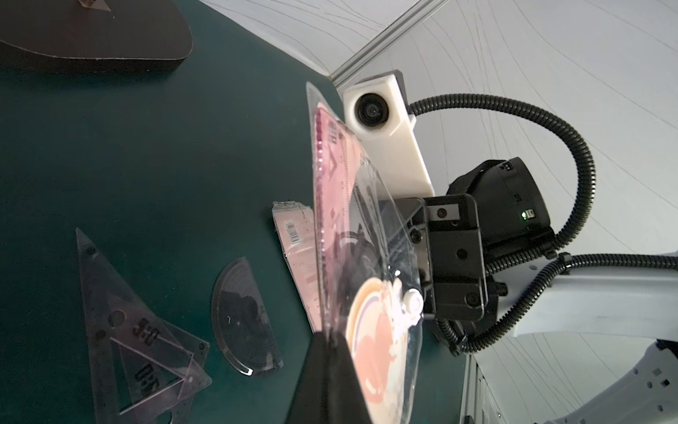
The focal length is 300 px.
lens-to-spot at [149, 352] distance (cm) = 19.1
which nearer the spot at [350, 273] or the spot at [453, 208] = spot at [350, 273]
spatial distance the spot at [176, 415] to the spot at [350, 273] (cm) = 17.0
distance camera to the spot at [674, 34] (cm) = 50.6
